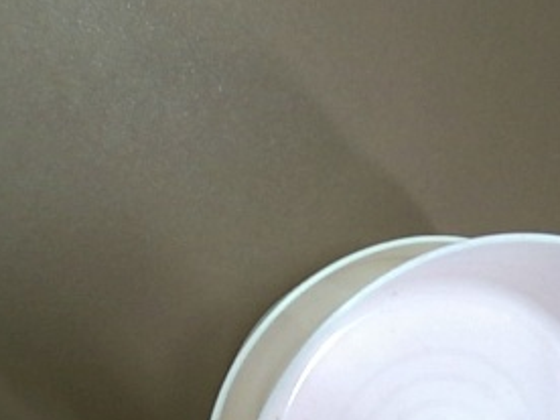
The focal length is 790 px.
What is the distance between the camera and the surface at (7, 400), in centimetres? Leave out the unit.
21.9
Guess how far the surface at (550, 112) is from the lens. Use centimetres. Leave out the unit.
25.2
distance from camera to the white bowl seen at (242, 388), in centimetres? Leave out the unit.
22.4
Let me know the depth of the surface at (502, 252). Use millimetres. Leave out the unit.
167
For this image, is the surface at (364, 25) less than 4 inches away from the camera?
No.
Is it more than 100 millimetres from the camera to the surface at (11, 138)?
Yes.
